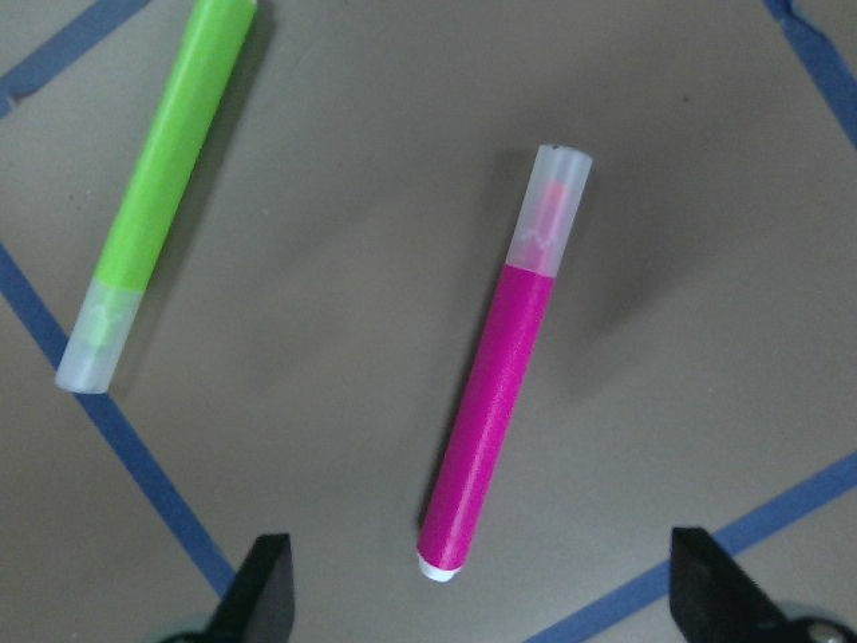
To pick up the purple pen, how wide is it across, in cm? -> 1.5
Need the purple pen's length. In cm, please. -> 13.2
